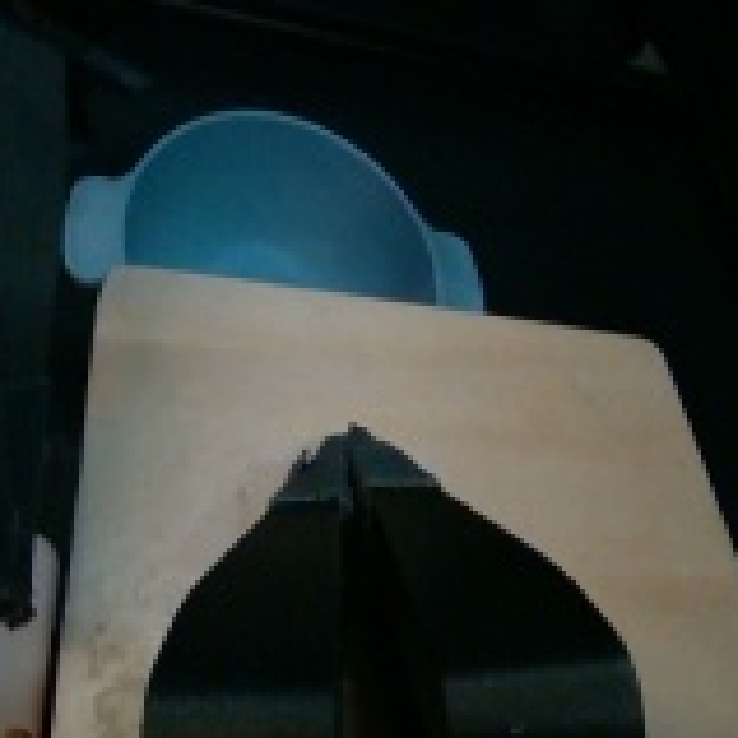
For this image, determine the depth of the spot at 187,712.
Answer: 71 mm
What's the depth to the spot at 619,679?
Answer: 74 mm
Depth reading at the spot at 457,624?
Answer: 81 mm
